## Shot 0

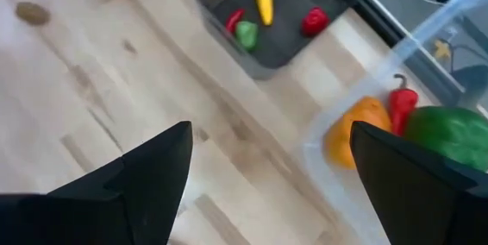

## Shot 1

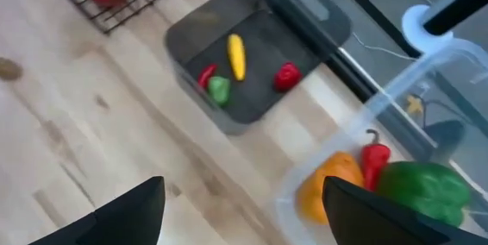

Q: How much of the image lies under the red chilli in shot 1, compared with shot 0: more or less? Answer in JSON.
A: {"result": "less"}
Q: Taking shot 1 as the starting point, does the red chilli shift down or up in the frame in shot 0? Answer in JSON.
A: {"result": "up"}
